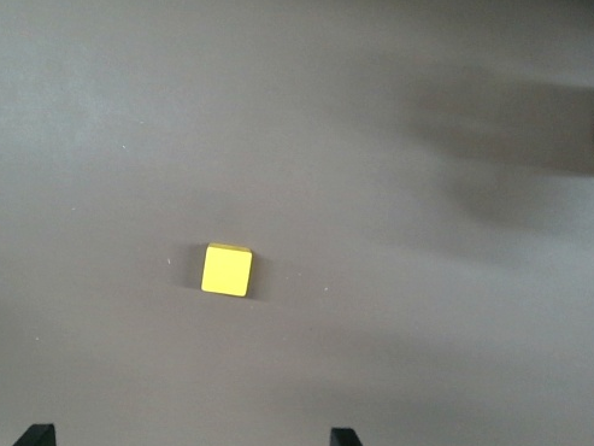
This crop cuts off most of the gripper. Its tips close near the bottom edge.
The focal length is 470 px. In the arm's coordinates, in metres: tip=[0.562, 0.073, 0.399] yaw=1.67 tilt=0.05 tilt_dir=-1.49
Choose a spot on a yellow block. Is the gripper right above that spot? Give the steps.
Yellow block: pixel (229, 262)
Where the gripper would land: (230, 285)
Error right in the image: about -0.001 m
Error up in the image: about 0.026 m
Image right, in the arm's axes = (cos(yaw), sin(yaw)) = (cos(1.67), sin(1.67)) = (-0.099, 0.995)
Image up, in the arm's axes = (-sin(yaw), cos(yaw)) = (-0.995, -0.099)
Move = error right * image right + error up * image up = -0.001 * (-0.099, 0.995) + 0.026 * (-0.995, -0.099) = (-0.026, -0.004) m
Target = tip + move = (0.562, 0.073) + (-0.026, -0.004) = (0.536, 0.069) m
Length of the move = sqrt((-0.026)^2 + (-0.004)^2) = 0.026 m
Lined up (within 0.02 m)? 0.026 >= 0.02, so no
